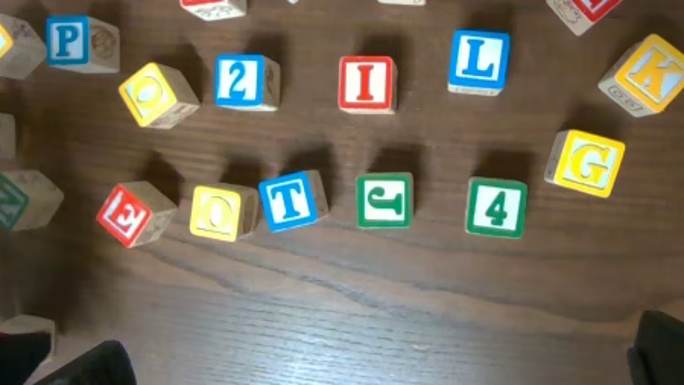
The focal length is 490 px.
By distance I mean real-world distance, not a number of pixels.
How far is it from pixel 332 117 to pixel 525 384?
204 mm

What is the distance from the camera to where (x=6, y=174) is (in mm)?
331

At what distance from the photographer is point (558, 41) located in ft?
0.920

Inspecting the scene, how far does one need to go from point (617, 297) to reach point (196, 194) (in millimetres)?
259

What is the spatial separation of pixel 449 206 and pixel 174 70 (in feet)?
0.635

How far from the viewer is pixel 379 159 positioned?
307 mm

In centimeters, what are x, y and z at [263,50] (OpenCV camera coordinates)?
(-5.0, -9.1, 31.8)

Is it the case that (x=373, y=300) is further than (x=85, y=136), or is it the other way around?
(x=85, y=136)

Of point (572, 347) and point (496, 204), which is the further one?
point (572, 347)

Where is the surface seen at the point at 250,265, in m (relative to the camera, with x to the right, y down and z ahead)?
(-0.060, 0.048, 0.330)

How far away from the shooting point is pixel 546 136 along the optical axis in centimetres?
28.6

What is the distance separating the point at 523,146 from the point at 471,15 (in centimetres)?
8.4

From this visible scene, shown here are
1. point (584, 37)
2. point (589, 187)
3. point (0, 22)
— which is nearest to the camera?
point (589, 187)

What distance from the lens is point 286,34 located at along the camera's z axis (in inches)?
12.36

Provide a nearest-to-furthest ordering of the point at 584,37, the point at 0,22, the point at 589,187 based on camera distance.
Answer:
1. the point at 589,187
2. the point at 584,37
3. the point at 0,22

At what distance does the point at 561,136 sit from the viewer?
0.265 m

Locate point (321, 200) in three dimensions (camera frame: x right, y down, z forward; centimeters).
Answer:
(-1.2, 0.5, 30.1)

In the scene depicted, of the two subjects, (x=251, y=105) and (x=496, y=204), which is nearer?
(x=496, y=204)

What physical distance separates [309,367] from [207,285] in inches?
3.44

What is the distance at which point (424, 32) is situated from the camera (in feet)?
0.971

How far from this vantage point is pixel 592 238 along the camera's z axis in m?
0.285

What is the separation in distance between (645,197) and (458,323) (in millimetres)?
133

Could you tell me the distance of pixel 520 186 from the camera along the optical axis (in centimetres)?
26.2
